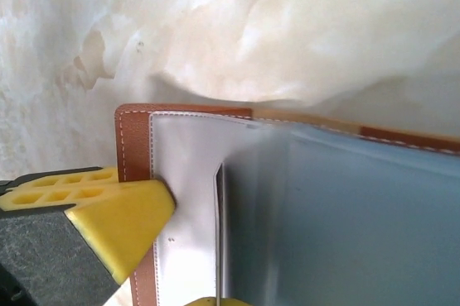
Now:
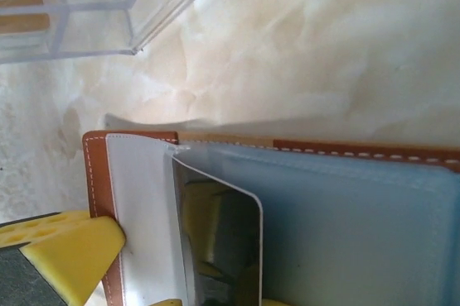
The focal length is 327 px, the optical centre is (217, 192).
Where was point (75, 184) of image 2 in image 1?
[90, 117]
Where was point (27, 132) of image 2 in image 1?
[34, 66]
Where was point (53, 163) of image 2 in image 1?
[65, 97]
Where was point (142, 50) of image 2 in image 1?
out of view
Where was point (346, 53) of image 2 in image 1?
out of view
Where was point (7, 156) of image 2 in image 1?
[7, 97]
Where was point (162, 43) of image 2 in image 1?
out of view
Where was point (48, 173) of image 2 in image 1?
[57, 109]
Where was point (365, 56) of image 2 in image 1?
out of view
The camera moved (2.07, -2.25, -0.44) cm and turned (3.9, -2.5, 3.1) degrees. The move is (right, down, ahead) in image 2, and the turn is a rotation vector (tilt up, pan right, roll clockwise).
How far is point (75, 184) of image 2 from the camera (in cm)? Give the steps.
In image 1: (90, 117)
Lens distortion: small
Without the rotation = (90, 117) rotated by (-3.9, 2.5, -3.1) degrees = (104, 147)
Parallax in y = 147 - 184 = -37 px
Pixels from centre = 147 - 192 = -45 px
Depth = (focal length · move down - pixels from centre · move ahead) / parallax = (327 · (-2.25) - (-45) · (-0.44)) / (-37) = (-735.75 - 19.8) / (-37) = -755.55 / (-37) = 20.4 cm
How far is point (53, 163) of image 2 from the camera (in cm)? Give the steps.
In image 1: (65, 97)
Lens distortion: small
Without the rotation = (65, 97) rotated by (-3.9, 2.5, -3.1) degrees = (80, 130)
Parallax in y = 130 - 163 = -33 px
Pixels from centre = 130 - 192 = -62 px
Depth = (focal length · move down - pixels from centre · move ahead) / parallax = (327 · (-2.25) - (-62) · (-0.44)) / (-33) = (-735.75 - 27.28) / (-33) = -763.03 / (-33) = 23.1 cm
